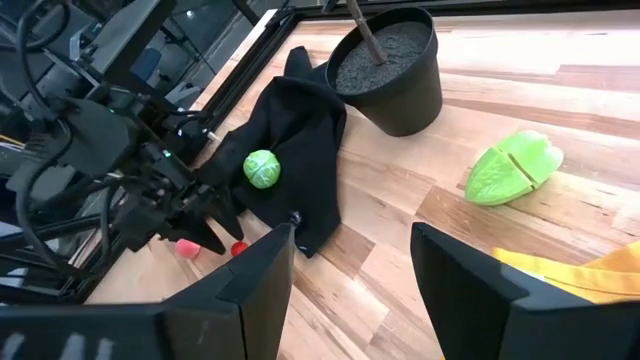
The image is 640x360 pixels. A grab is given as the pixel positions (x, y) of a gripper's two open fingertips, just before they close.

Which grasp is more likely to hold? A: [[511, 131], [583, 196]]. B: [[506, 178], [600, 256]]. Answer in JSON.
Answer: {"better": "A", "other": "finger_hits_object"}

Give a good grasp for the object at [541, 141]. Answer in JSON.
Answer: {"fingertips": [[459, 196], [567, 160]]}

